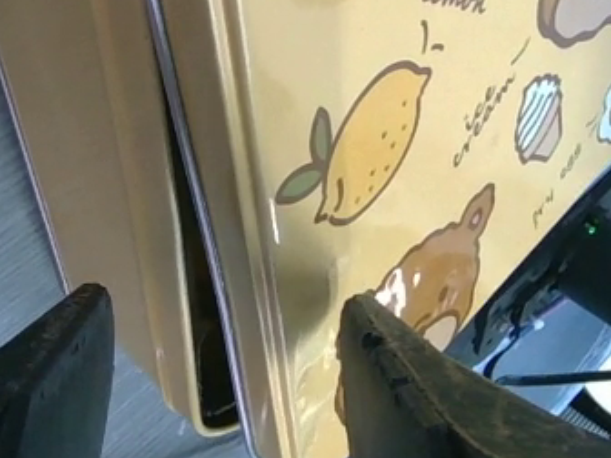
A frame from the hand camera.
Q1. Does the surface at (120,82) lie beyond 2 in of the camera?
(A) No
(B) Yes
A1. (B) Yes

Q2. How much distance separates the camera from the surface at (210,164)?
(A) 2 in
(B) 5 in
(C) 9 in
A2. (B) 5 in

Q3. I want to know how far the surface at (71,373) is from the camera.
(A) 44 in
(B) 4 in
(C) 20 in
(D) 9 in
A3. (B) 4 in

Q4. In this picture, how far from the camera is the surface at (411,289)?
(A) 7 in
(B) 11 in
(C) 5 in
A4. (A) 7 in

